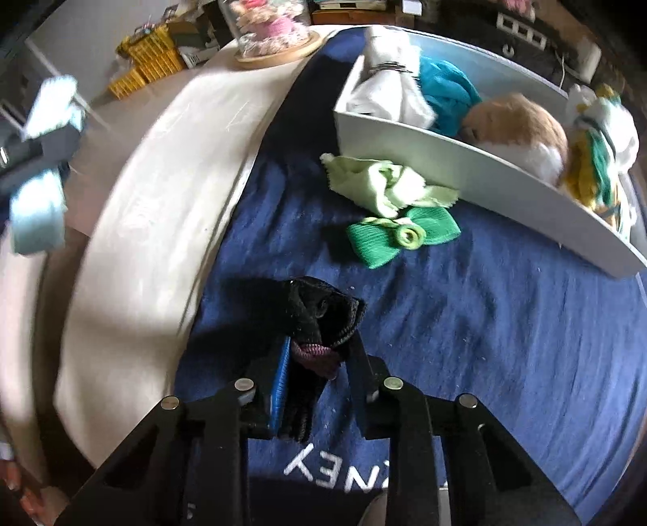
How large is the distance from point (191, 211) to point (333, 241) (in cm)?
11.8

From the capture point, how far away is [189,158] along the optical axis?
196 mm

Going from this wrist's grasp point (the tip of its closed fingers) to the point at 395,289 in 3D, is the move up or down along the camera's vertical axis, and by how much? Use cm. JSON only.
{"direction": "up", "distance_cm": 2.8}

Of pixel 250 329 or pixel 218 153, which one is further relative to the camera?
pixel 218 153

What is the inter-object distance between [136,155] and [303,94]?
0.215 m

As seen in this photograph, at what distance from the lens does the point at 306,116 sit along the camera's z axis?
0.180m

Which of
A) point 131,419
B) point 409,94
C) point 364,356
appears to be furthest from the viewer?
point 131,419

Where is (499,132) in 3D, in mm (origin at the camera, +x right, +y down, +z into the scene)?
(102, -79, 92)

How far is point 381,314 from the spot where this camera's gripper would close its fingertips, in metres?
0.038

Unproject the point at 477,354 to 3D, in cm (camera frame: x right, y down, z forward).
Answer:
(9.5, 4.7, 11.7)

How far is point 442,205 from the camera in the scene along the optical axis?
0.133 metres

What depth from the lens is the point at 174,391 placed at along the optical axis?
0.444ft

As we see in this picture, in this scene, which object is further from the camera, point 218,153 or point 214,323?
point 218,153

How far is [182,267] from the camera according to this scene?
165mm

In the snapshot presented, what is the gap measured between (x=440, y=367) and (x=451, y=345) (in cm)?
1.4

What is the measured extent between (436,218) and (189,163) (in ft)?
0.693

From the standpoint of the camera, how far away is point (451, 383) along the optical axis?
0.116 metres

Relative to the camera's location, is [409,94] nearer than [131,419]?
Yes

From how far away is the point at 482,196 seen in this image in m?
0.127

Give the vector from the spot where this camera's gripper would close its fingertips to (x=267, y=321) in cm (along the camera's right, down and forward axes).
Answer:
(-2.9, -0.9, 1.0)

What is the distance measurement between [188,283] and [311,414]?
121 millimetres

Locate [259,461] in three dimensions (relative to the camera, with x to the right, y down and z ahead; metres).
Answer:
(-0.035, 0.116, 0.119)

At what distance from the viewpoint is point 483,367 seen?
11.4 cm

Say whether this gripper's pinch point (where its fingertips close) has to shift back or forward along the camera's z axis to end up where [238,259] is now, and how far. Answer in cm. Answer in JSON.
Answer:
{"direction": "forward", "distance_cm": 2.3}

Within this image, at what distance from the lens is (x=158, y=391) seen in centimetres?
14.3

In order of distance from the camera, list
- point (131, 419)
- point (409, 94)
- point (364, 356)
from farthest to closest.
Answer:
point (131, 419), point (409, 94), point (364, 356)

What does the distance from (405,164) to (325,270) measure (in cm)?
8.1
